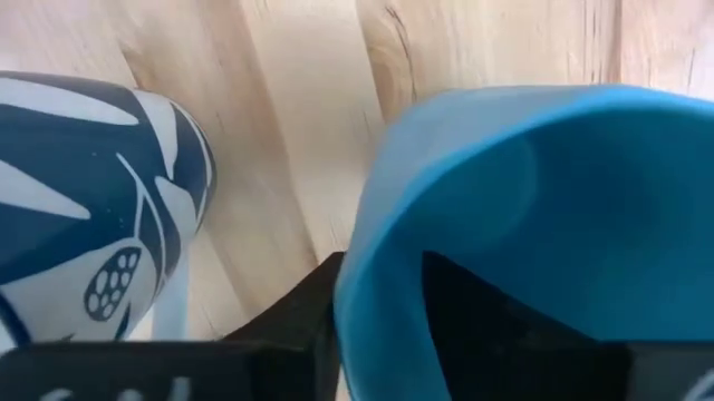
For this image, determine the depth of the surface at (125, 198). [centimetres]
8.5 centimetres
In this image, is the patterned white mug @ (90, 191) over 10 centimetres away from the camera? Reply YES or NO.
NO
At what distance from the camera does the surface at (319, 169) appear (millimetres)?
157 millimetres
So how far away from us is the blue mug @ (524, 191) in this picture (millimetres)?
149 millimetres
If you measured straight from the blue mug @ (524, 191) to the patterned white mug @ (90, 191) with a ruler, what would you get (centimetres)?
14.6 centimetres
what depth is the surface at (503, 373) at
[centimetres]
6.1 centimetres
